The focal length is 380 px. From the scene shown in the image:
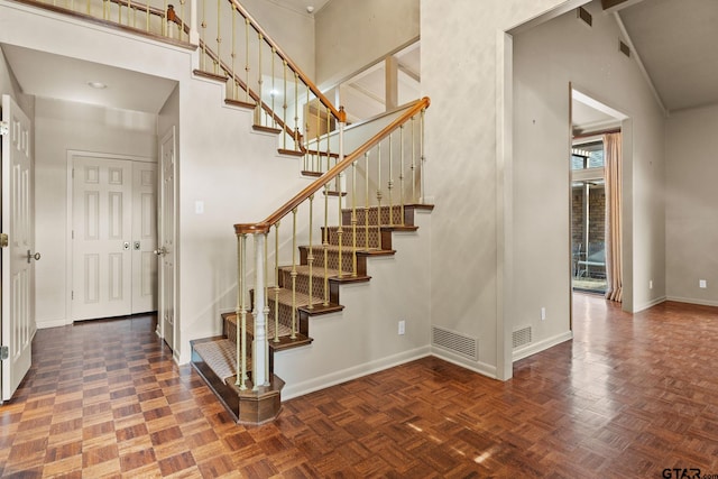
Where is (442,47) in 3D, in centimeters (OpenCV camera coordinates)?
(74, -169, 332)

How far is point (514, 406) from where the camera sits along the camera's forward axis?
242 cm

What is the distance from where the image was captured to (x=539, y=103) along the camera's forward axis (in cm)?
358

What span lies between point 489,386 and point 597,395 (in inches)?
27.6

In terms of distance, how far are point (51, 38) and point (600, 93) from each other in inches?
210

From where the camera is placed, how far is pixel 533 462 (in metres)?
1.83

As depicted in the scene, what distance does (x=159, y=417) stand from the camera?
2289 mm

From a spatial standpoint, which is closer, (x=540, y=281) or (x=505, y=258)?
(x=505, y=258)

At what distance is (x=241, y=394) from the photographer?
7.35ft

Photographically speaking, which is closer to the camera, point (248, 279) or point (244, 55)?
point (248, 279)

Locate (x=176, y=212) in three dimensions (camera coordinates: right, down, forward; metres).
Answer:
(-1.57, -0.23, 3.25)

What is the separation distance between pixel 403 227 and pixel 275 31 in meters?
4.34

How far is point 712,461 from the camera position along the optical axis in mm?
1837

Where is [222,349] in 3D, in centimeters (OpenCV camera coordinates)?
(-110, 89, 305)

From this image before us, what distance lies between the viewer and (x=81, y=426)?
2188mm

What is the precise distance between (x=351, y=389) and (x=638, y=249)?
4710 mm

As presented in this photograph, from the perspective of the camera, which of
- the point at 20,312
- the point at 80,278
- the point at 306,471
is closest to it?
the point at 306,471

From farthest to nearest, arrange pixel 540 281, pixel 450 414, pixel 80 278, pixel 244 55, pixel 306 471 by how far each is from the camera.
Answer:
pixel 244 55 → pixel 80 278 → pixel 540 281 → pixel 450 414 → pixel 306 471

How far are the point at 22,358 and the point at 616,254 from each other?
7238 millimetres

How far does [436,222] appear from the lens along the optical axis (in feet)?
11.0

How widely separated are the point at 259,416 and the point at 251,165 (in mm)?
2249

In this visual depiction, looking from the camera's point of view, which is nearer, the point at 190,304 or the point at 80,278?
the point at 190,304

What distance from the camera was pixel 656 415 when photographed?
7.54 ft
